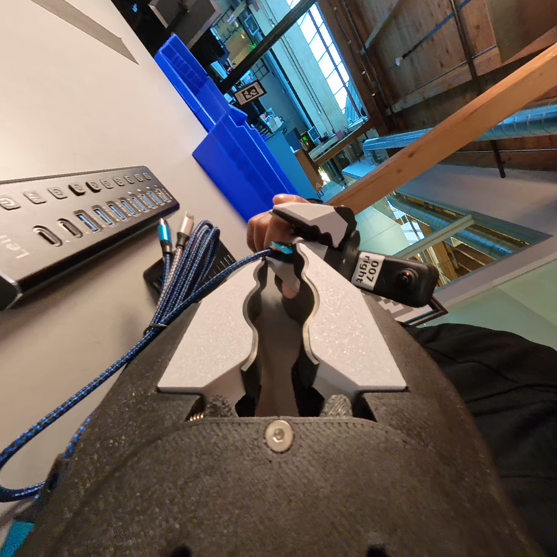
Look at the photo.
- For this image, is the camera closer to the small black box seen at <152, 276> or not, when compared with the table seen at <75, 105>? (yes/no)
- Yes.
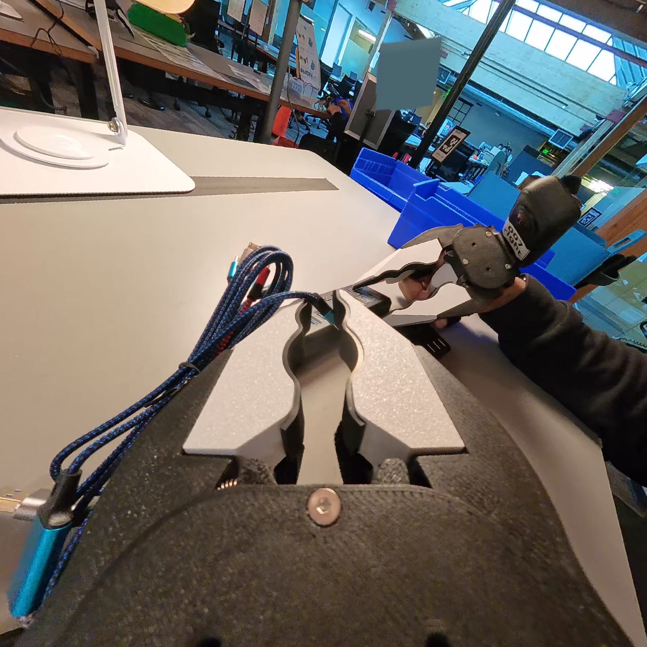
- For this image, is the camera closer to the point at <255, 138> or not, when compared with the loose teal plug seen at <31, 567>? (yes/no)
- No.
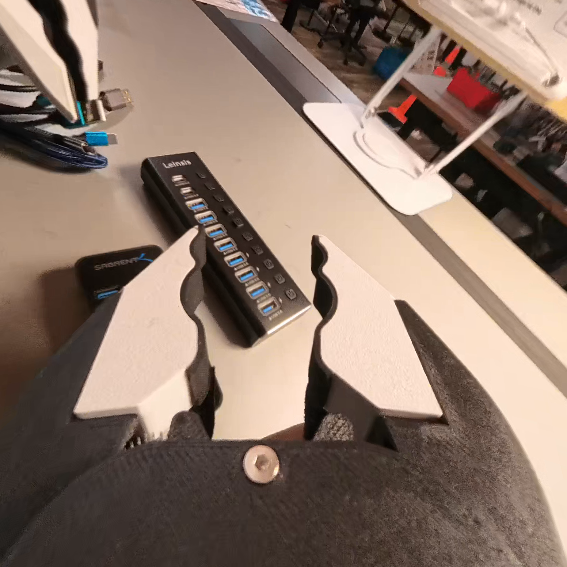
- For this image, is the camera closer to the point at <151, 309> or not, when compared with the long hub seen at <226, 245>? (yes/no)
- Yes.
